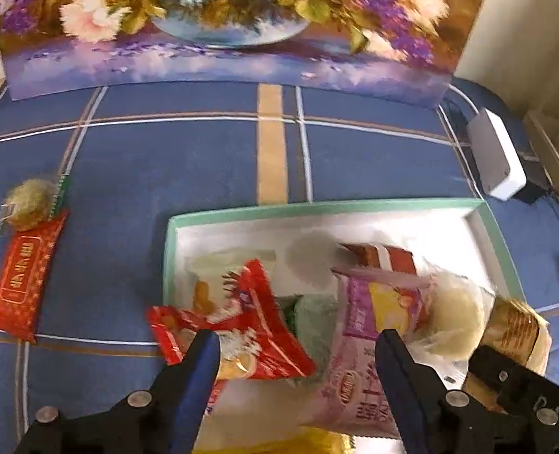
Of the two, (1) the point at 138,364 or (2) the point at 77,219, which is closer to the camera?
(1) the point at 138,364

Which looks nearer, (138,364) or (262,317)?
(262,317)

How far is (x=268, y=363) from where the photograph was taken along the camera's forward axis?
0.528ft

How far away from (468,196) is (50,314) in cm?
42.6

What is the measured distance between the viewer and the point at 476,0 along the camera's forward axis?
0.876ft

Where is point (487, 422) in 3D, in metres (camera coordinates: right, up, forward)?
(0.050, -0.046, 0.056)

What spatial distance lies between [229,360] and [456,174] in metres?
0.323

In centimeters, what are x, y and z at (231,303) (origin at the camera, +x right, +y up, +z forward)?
(-2.5, -4.0, 16.9)

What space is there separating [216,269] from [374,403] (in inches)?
5.49

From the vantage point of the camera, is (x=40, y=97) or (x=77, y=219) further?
(x=40, y=97)

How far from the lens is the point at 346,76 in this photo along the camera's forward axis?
0.362 m

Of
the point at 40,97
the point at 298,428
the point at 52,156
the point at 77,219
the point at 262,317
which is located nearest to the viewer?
the point at 262,317

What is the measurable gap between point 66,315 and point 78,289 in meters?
0.023

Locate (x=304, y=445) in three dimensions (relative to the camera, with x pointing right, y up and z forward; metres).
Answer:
(0.014, -0.133, 0.169)

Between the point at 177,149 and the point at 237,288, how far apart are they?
0.184m

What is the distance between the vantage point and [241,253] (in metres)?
0.251

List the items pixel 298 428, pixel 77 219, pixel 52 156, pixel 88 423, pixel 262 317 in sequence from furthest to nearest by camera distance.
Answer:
pixel 52 156
pixel 77 219
pixel 298 428
pixel 262 317
pixel 88 423

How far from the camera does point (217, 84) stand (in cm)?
36.0

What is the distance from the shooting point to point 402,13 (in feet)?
0.967

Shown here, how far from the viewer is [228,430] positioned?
18.8 centimetres

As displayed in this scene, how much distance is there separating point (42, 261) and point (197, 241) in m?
0.138

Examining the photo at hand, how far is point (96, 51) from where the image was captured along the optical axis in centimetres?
30.5

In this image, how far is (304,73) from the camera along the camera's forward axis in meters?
0.359
